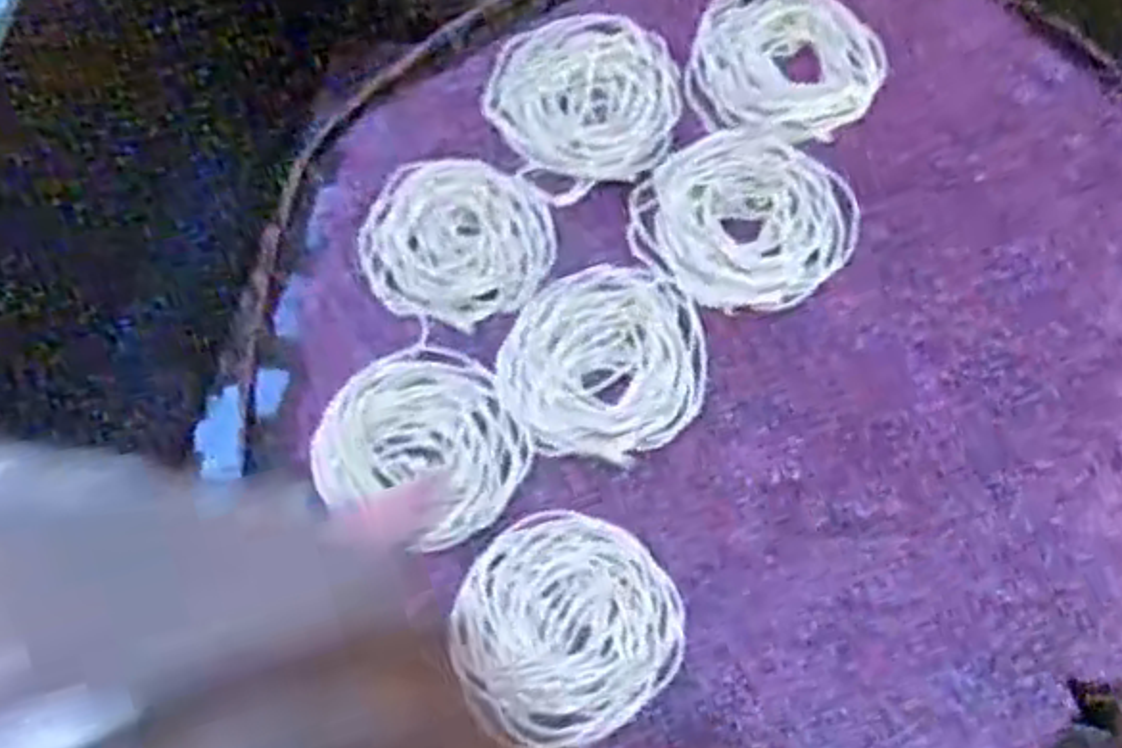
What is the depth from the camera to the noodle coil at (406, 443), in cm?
41.9
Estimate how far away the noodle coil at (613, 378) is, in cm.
42.8
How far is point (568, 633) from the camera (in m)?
0.387
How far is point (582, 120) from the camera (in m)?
0.463
